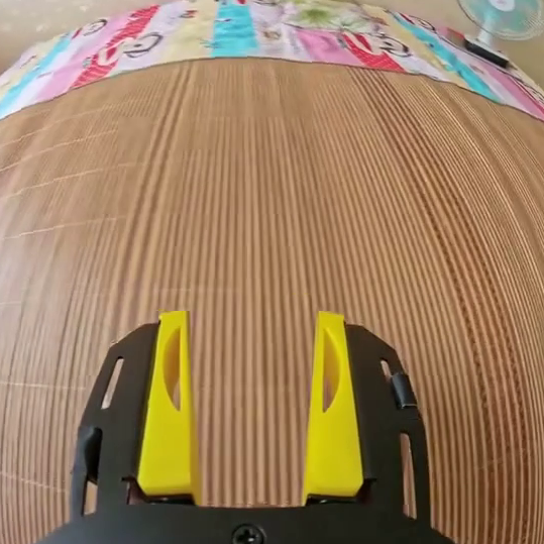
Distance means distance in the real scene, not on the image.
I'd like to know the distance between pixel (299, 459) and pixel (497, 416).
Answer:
7.0 inches
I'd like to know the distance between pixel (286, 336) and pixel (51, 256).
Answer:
9.8 inches
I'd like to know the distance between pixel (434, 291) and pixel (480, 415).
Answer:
4.5 inches
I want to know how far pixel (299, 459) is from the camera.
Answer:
Roughly 6.6 inches from the viewpoint.
